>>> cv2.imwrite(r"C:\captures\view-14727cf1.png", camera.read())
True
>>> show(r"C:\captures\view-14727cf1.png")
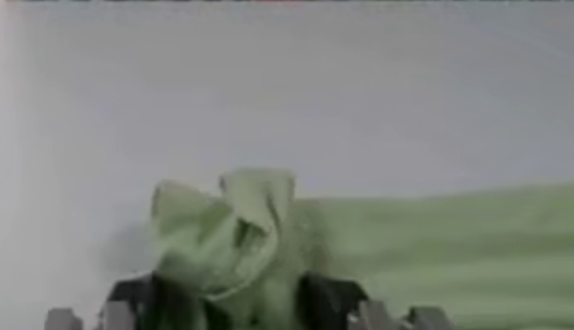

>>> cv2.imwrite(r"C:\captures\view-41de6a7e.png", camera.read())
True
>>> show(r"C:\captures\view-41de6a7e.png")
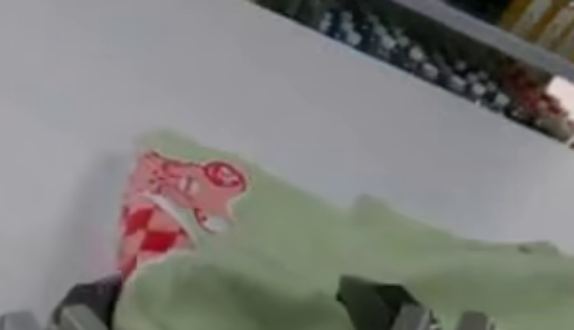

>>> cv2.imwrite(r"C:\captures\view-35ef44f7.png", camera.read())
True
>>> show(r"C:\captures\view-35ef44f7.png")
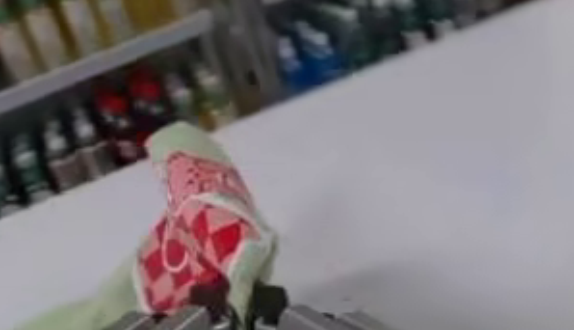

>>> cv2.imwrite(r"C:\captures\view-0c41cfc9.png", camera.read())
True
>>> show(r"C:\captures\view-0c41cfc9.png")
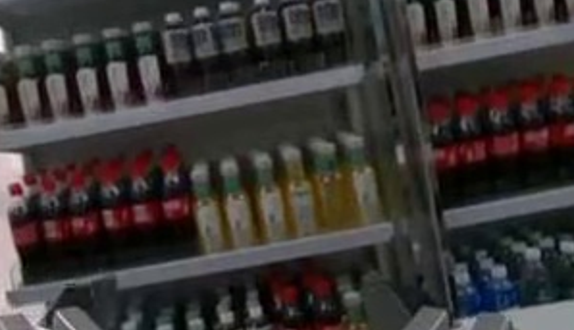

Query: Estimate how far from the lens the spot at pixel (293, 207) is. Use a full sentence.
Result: The camera's distance to the spot at pixel (293, 207) comes out to 146.2 cm.
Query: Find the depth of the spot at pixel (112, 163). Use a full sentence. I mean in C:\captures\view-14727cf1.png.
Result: The z-distance from the camera to the spot at pixel (112, 163) is 32.5 cm.
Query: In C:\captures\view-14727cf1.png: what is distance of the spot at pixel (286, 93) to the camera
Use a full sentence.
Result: The camera's distance to the spot at pixel (286, 93) comes out to 41.1 cm.
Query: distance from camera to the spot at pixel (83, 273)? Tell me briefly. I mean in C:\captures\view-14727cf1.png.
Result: The depth of the spot at pixel (83, 273) is 24.7 cm.
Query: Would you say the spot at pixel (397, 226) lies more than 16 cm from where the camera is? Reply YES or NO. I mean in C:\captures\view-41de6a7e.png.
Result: YES.
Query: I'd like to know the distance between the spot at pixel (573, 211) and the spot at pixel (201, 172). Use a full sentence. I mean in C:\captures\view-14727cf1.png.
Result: The 3D distance between the spot at pixel (573, 211) and the spot at pixel (201, 172) comes to 17.0 cm.
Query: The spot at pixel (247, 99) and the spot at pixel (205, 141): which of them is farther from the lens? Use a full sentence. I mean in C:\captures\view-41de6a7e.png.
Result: As for the spot at pixel (247, 99) and the spot at pixel (205, 141), the farther away is the spot at pixel (247, 99).
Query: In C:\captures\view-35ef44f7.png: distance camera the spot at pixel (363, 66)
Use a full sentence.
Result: Looking through the camera, the spot at pixel (363, 66) is about 146.3 cm away.
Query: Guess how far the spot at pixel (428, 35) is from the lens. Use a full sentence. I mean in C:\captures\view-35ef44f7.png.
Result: The camera is separated from the spot at pixel (428, 35) by 152.0 cm.
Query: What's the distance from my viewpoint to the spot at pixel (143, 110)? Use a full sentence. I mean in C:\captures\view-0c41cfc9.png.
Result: The spot at pixel (143, 110) has a depth from the camera of 140.2 cm.
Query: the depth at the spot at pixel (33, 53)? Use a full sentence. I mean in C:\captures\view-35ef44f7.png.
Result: Measured from the camera, the spot at pixel (33, 53) is 122.6 cm away.
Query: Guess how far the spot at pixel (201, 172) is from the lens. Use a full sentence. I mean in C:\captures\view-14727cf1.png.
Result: The spot at pixel (201, 172) appears at a camera distance of 32.0 cm.
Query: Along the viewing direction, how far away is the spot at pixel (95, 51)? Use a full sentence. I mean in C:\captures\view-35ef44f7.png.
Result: The range from the camera to the spot at pixel (95, 51) is 126.5 cm.
